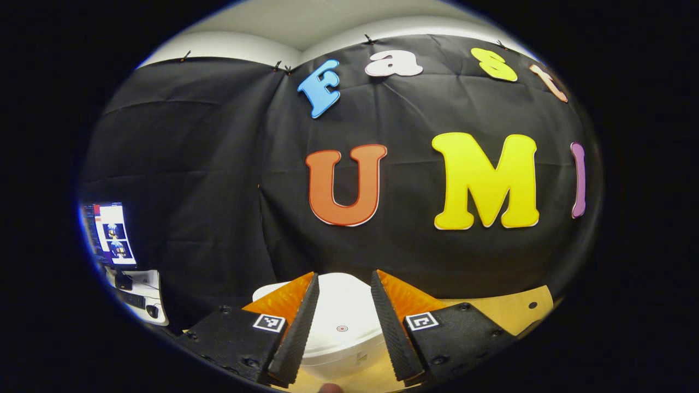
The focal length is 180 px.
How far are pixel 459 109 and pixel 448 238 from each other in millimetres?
439

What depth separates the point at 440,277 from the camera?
1.462 feet

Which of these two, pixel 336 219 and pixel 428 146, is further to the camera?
pixel 336 219

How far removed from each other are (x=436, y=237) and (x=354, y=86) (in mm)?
671

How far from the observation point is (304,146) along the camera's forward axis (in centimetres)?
66.5

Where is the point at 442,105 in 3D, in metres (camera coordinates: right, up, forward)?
(0.290, 0.333, 0.404)

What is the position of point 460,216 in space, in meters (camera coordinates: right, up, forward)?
(0.308, -0.052, 0.406)

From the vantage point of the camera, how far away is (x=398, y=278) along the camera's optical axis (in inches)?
20.02

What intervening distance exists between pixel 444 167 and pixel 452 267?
1.109 feet

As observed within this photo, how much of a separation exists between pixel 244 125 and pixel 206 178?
0.332 meters

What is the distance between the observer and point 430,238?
45.4 cm

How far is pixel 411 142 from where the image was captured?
0.467 metres

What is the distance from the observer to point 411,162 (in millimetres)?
472

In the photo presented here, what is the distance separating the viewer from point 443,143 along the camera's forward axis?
16.34 inches

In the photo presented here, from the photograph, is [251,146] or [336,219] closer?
[336,219]

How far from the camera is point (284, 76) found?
729 mm

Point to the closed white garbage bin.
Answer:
[341,322]

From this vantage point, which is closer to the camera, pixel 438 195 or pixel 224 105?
pixel 438 195
